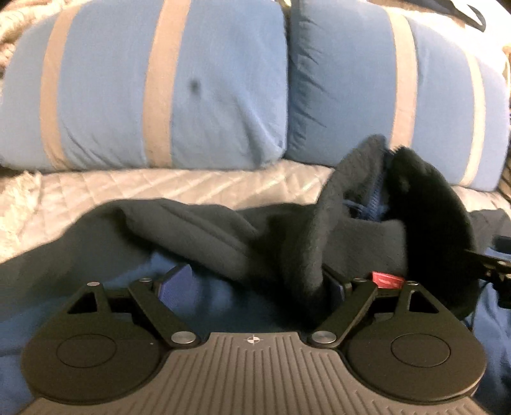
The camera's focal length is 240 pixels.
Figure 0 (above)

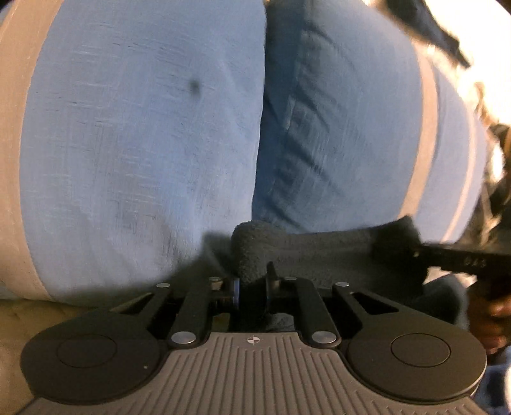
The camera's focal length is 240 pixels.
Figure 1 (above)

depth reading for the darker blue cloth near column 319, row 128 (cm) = 17.9
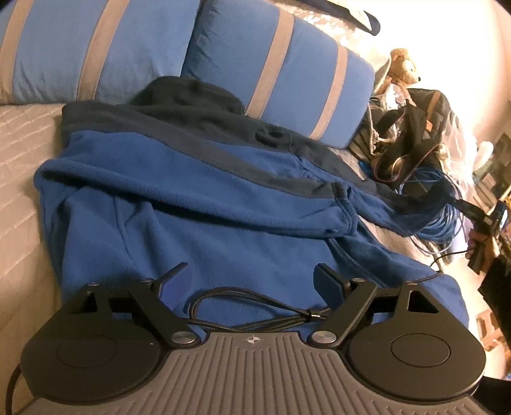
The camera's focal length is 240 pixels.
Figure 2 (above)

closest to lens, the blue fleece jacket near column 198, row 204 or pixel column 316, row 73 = blue fleece jacket near column 198, row 204
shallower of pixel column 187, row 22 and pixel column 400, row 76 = pixel column 187, row 22
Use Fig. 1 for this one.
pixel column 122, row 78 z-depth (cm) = 10.2
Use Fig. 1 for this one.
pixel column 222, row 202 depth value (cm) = 16.5
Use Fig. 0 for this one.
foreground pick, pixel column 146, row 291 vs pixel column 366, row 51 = pixel column 146, row 291
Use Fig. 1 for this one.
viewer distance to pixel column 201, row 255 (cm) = 16.0
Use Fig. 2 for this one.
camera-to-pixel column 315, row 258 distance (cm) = 30.9
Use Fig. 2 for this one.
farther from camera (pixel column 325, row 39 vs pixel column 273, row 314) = pixel column 325, row 39
